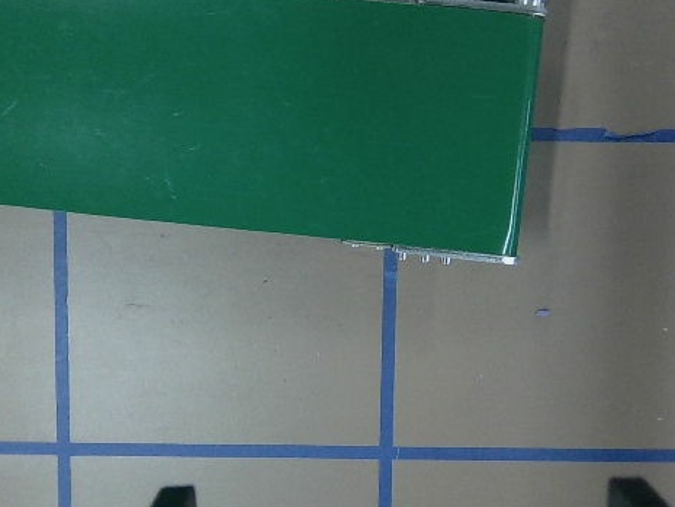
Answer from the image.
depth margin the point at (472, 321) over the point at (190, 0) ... 8.3 cm
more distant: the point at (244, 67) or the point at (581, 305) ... The point at (581, 305)
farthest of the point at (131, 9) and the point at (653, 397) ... The point at (653, 397)
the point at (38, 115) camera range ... 42.4 cm
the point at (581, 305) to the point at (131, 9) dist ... 37.3 cm
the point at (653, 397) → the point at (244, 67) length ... 38.1 cm
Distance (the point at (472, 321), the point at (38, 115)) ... 32.9 cm
